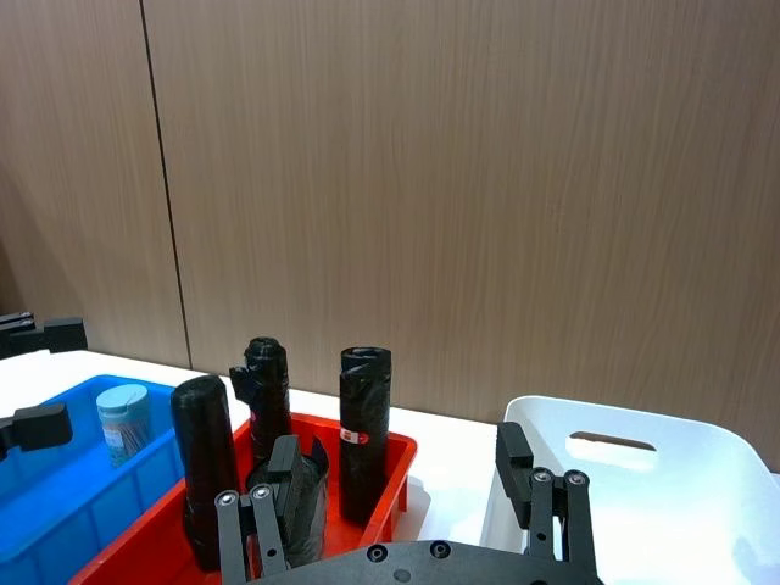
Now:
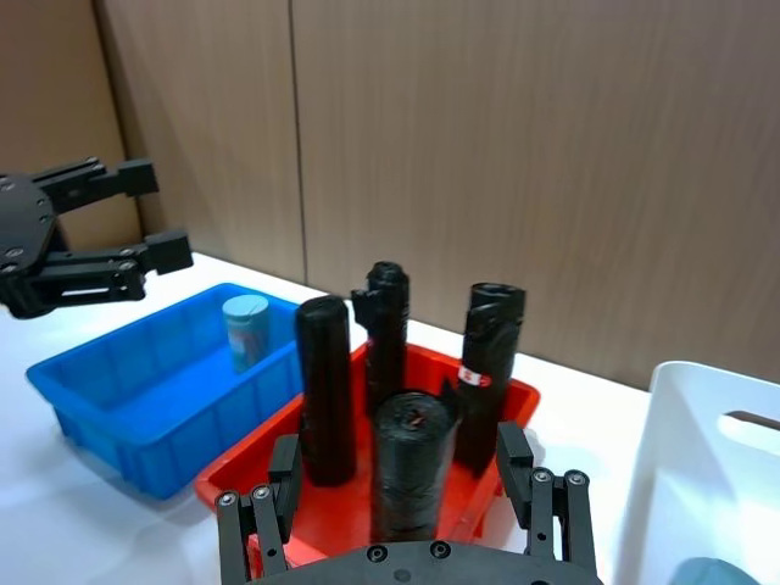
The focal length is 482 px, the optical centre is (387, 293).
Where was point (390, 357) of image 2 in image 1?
[274, 429]
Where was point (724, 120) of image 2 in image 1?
[532, 196]
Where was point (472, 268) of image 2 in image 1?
[350, 335]
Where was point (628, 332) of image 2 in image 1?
[491, 377]
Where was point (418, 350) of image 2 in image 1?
[302, 418]
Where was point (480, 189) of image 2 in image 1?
[349, 263]
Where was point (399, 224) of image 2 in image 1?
[278, 300]
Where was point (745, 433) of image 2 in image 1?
[590, 451]
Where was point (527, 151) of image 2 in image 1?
[385, 228]
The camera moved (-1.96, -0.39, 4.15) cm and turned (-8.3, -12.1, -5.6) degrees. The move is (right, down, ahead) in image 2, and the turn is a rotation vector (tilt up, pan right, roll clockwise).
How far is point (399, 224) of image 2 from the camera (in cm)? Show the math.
In image 1: (278, 300)
Lens distortion: small
Without the rotation = (278, 300) rotated by (8.3, 12.1, 5.6) degrees = (384, 225)
Parallax in x = 384 - 399 = -15 px
Pixels from centre = 384 - 387 = -3 px
Depth = (focal length * move right - pixels from centre * move ahead) / parallax = (482 * (-1.96) - (-3) * 4.15) / (-15) = (-944.72 - (-12.45)) / (-15) = -932.27 / (-15) = 62.2 cm
